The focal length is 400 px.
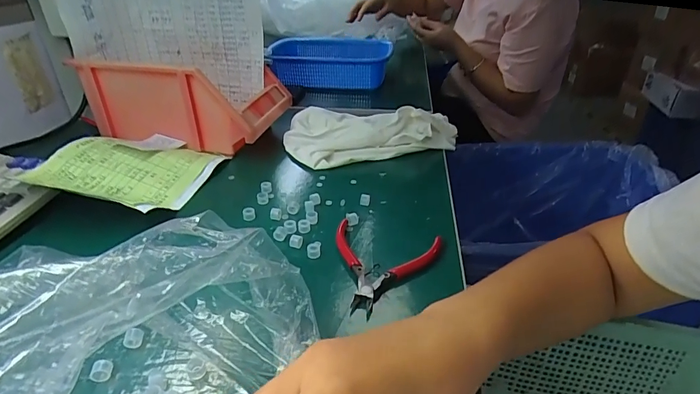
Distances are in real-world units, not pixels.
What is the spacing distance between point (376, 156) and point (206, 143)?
0.743 ft

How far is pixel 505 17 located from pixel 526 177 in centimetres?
36.8

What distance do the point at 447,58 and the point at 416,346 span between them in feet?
3.580

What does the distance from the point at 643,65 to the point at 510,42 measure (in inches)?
56.98

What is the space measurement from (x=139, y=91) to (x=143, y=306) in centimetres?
35.5

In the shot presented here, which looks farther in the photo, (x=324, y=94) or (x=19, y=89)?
(x=324, y=94)

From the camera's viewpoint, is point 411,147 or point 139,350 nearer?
point 139,350

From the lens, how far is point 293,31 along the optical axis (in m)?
1.141

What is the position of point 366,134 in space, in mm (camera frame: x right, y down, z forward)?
(22, -83, 539)

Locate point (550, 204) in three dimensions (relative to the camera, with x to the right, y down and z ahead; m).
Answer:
(0.490, 0.018, 0.984)

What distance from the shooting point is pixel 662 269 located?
0.280 metres

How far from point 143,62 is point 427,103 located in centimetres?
90.1

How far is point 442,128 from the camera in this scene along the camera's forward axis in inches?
22.21

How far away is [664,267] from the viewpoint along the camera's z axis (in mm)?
278

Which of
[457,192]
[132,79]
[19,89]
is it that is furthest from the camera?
[457,192]

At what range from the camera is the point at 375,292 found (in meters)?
0.325

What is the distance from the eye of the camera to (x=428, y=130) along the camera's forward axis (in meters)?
0.550

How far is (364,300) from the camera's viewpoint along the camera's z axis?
0.322 meters

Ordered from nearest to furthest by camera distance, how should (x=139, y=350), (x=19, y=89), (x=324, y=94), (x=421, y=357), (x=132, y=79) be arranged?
(x=421, y=357), (x=139, y=350), (x=132, y=79), (x=19, y=89), (x=324, y=94)

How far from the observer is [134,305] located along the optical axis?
0.246 m

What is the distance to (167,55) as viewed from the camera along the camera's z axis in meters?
0.597

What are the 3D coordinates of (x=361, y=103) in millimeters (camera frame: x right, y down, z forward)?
(21, -169, 730)

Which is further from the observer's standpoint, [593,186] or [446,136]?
[593,186]
